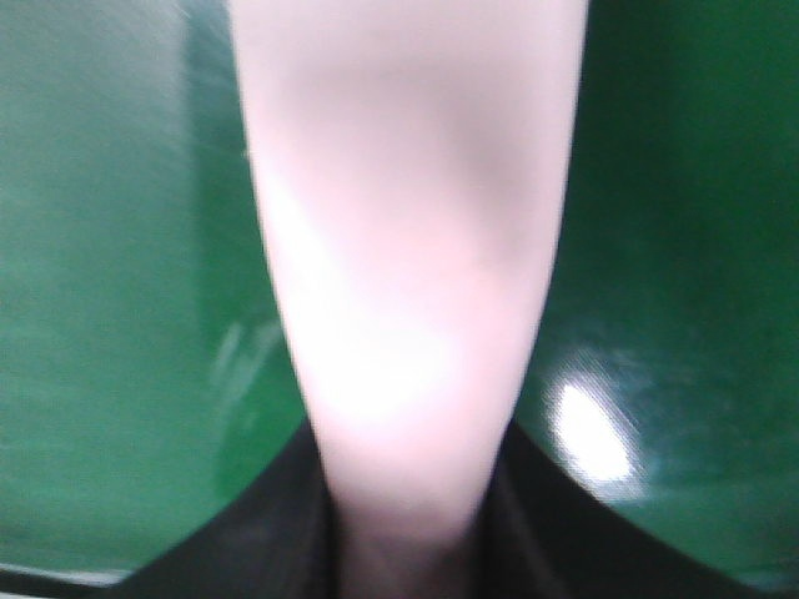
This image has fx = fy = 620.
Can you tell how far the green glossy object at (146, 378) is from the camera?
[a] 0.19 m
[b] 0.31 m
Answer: [a]
